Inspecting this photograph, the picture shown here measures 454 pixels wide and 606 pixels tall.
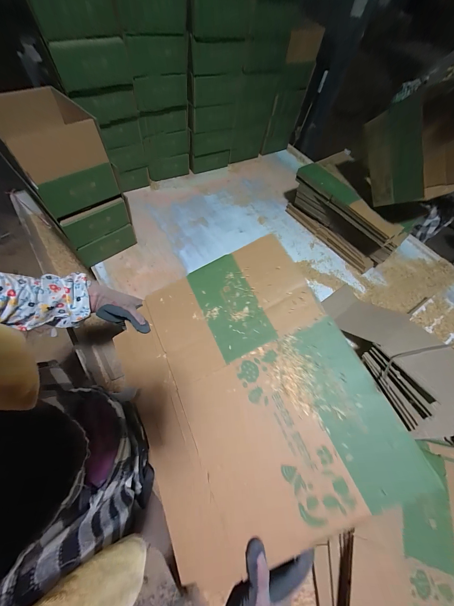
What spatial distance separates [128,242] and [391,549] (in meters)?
0.966

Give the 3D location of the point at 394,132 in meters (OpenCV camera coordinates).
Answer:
(0.443, -0.449, 0.606)

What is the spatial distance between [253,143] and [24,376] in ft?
3.947

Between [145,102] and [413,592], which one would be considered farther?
[145,102]

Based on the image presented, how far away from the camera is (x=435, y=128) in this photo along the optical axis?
629 mm

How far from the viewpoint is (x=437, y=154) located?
65.9 centimetres

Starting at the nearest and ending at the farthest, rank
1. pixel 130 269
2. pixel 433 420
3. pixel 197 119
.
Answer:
pixel 433 420 → pixel 130 269 → pixel 197 119

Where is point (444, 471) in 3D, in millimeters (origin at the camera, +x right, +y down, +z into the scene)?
(440, 340, 464)

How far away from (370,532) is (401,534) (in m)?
0.054

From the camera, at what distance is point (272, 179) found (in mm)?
1044

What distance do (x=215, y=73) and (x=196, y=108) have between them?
114 millimetres

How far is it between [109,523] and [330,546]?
40.3 centimetres

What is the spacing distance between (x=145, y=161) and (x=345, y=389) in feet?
3.307

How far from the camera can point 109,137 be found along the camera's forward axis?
771mm

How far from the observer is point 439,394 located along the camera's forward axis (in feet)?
1.855

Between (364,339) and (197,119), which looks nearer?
(364,339)

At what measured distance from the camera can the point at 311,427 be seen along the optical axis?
0.323 metres

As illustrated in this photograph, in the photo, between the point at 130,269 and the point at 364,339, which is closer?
the point at 364,339

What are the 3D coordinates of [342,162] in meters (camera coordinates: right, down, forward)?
(0.450, -0.550, 0.898)

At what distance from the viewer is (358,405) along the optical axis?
32.1 centimetres

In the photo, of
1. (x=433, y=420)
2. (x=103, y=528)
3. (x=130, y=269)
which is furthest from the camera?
(x=130, y=269)

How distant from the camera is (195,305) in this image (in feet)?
1.357

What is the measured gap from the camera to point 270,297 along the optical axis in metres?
0.394
